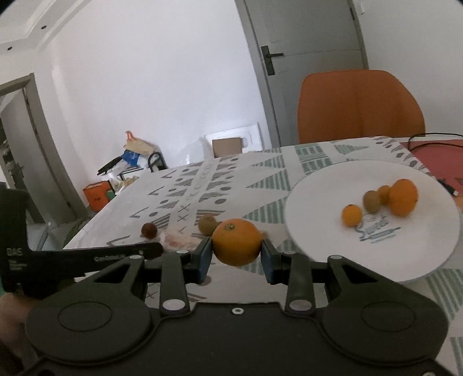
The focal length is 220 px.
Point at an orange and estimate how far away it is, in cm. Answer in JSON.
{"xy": [237, 240], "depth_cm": 12.1}
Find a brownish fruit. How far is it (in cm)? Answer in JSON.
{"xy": [372, 202], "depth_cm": 21.3}
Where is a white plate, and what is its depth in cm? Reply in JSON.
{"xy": [407, 248], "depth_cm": 16.0}
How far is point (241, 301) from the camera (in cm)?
18.2
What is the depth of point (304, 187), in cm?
25.8
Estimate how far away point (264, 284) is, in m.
0.192
